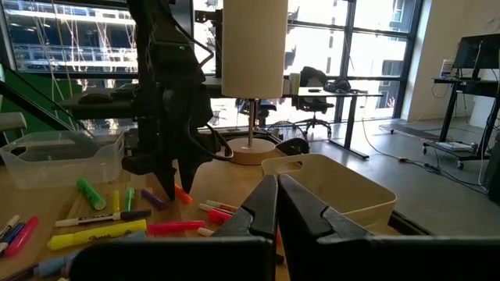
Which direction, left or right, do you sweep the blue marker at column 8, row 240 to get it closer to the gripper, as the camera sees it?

right

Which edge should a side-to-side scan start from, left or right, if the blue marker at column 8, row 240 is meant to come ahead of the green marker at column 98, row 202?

left

